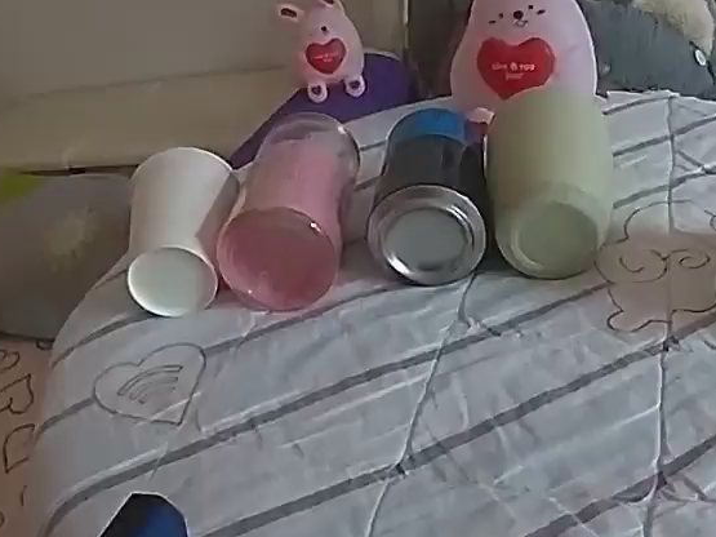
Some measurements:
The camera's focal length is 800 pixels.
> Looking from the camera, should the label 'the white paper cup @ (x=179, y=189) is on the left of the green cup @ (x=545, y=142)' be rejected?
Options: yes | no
no
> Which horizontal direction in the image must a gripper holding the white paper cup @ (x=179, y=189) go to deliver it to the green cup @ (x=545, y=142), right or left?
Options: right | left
right
